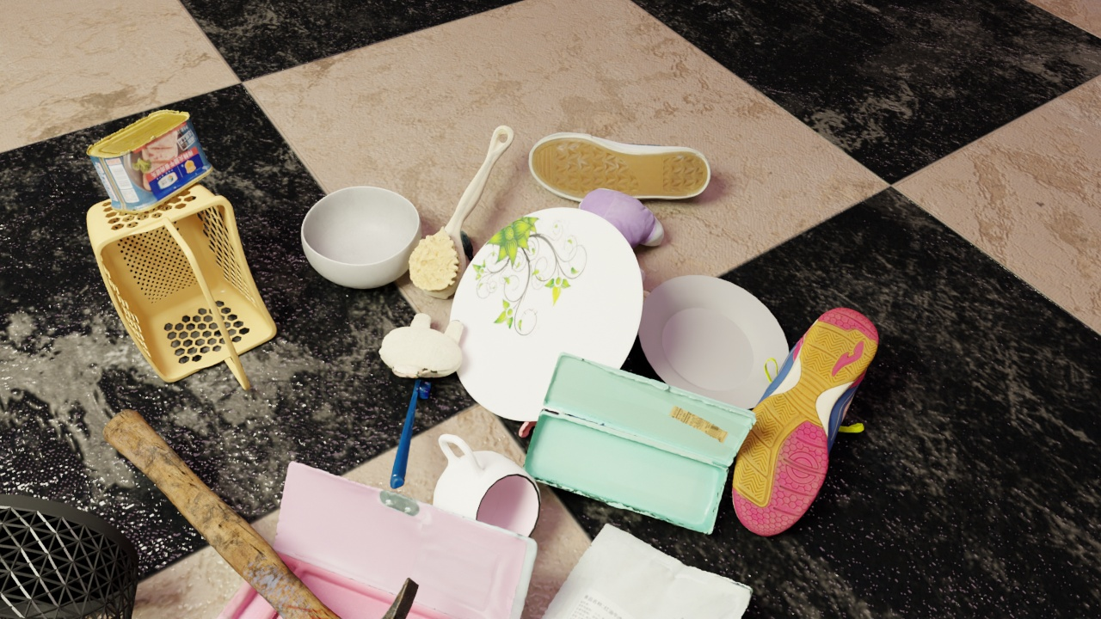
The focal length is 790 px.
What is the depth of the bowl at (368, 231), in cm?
91.5
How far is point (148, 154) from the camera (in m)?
0.71
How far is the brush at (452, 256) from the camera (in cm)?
94.1
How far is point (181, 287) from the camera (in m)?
0.71
